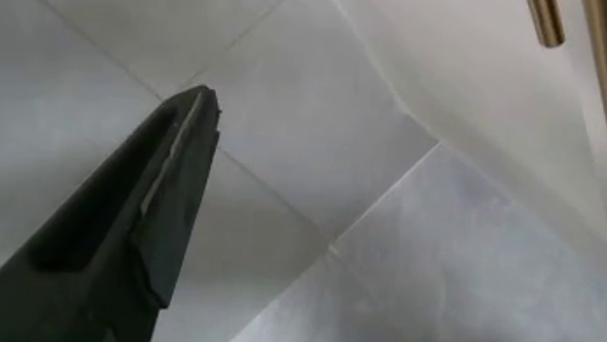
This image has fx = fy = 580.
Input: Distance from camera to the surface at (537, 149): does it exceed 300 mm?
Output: yes
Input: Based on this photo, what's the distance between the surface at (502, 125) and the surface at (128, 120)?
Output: Just about 451 mm.
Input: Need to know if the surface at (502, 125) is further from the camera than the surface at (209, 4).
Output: no
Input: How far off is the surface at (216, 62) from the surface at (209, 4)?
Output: About 78 mm.
